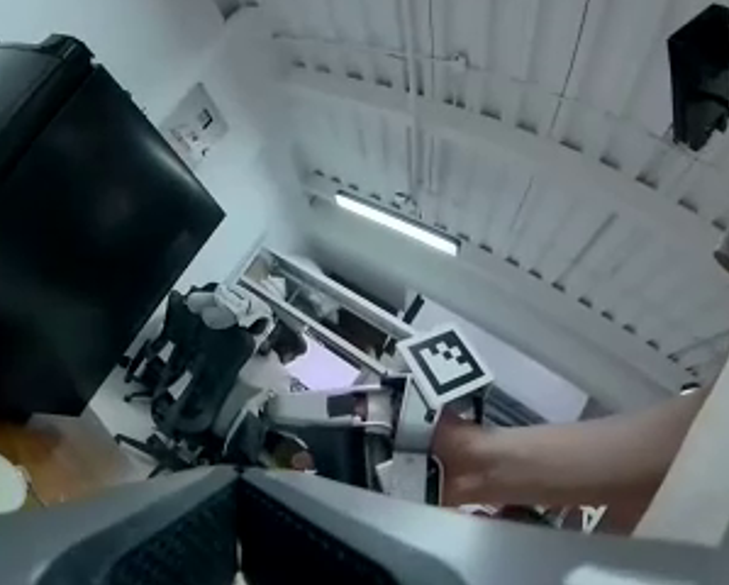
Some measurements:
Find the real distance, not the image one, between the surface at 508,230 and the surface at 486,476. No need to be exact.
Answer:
320 cm
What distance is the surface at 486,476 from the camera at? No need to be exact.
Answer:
31 cm, roughly.
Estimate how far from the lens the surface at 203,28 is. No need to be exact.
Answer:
Approximately 194 cm.
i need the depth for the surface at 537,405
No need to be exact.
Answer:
I'd estimate 412 cm.
